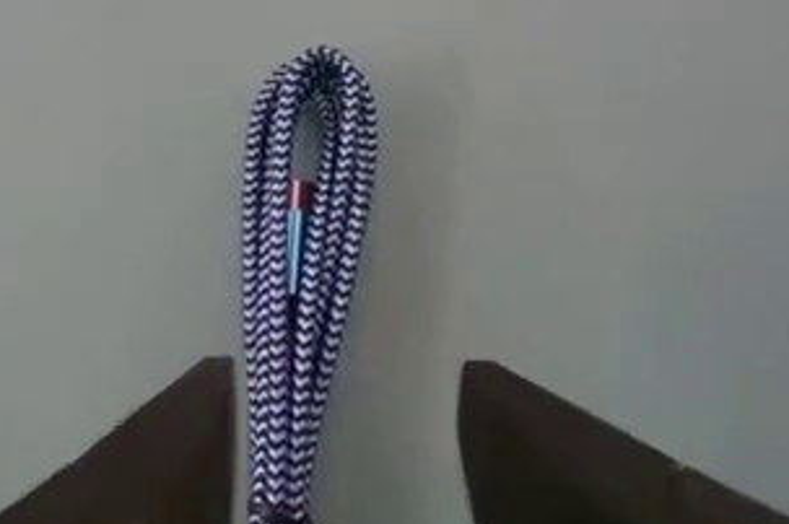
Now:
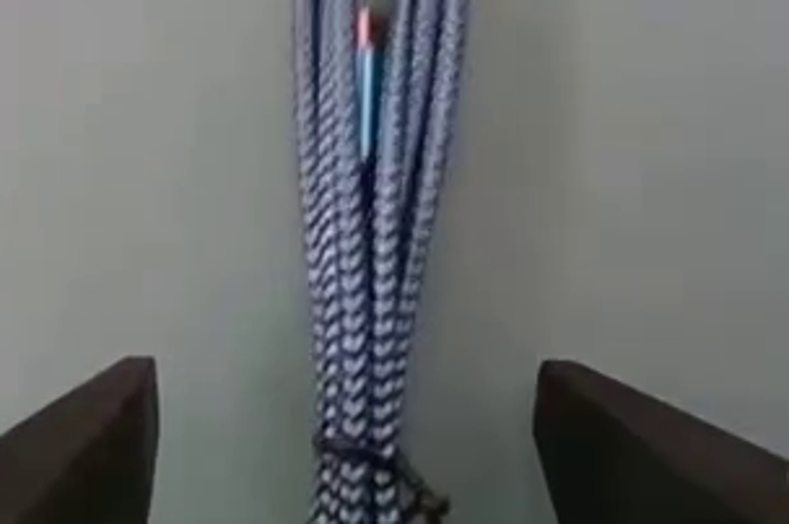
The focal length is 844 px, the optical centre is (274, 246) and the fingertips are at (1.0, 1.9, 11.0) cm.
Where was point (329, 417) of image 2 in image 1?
[257, 480]
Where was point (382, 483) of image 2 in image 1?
out of view
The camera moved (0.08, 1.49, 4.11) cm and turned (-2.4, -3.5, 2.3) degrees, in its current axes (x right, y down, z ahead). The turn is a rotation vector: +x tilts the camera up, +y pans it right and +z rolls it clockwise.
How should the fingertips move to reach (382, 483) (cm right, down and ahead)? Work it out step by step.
Match in image 1: out of view, so can't triangulate
Depth ≈ 10.6 cm
Right of the camera = (x - centre x) · depth / focal length = (382 - 274) · 10.6 / 844 = 1.4 cm
Down from the camera = (y - centre y) · depth / focal length = (483 - 246) · 10.6 / 844 = 3.0 cm
Offset = (right, down, depth) - fingertips = (1.4, 3.0, 10.6) - (1.0, 1.9, 11.0) = (0.4, 1.1, -0.4) cm
Between the fingers? yes
